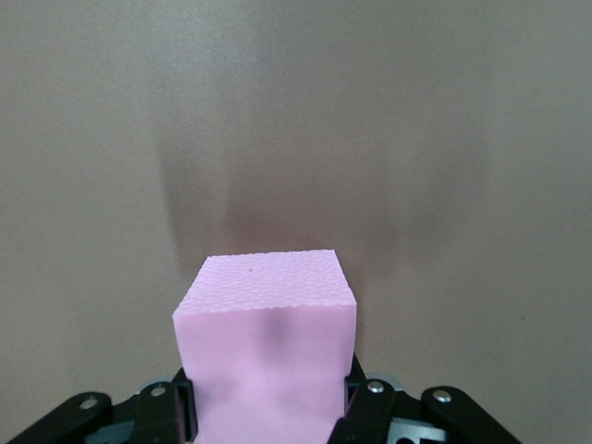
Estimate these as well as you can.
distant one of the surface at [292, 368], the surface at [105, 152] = the surface at [105, 152]
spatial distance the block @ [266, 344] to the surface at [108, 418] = 5.1 cm
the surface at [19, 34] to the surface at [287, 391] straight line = 17.4 cm
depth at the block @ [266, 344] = 11.7 cm
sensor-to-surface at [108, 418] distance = 10.6 cm
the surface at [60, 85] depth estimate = 14.9 cm
